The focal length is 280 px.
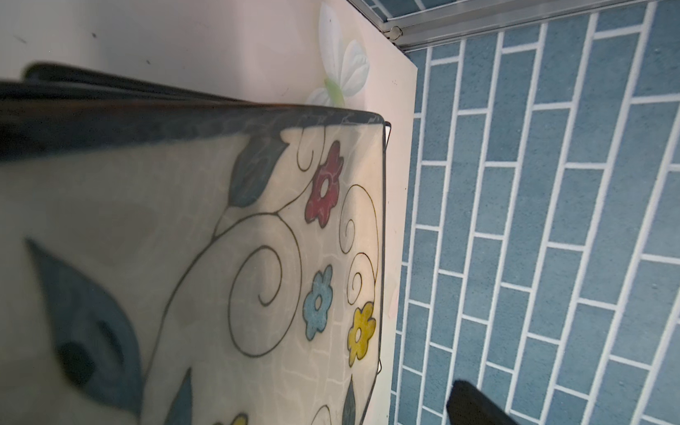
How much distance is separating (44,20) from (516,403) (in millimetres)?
589

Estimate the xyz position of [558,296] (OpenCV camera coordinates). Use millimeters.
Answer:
(282, 104, 385)

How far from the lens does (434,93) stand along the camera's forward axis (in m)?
0.42

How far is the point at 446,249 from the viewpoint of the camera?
0.44 metres

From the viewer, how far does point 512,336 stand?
0.42 metres

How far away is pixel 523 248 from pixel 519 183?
81mm

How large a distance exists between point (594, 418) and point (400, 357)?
0.26 m

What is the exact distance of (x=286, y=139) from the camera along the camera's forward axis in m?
0.10

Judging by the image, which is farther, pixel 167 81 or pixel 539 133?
pixel 539 133

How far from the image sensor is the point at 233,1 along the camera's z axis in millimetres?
127

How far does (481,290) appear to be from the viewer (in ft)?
1.40

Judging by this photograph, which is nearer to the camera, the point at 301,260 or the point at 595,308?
the point at 301,260

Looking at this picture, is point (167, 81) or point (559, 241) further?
point (559, 241)

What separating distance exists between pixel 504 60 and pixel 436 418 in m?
0.53

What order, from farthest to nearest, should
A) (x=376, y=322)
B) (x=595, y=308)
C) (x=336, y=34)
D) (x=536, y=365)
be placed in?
(x=536, y=365) → (x=595, y=308) → (x=376, y=322) → (x=336, y=34)

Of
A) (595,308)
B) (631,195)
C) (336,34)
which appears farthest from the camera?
(595,308)

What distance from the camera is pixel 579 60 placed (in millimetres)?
348

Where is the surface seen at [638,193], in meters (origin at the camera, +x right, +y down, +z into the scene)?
(0.322, -0.018, 0.341)

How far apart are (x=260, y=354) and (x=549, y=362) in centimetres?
45.8

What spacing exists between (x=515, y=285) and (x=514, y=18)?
1.012ft

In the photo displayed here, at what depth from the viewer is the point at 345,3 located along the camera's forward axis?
214mm

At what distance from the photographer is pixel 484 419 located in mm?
76

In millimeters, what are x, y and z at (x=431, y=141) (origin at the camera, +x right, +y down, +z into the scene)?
(130, -94, 427)
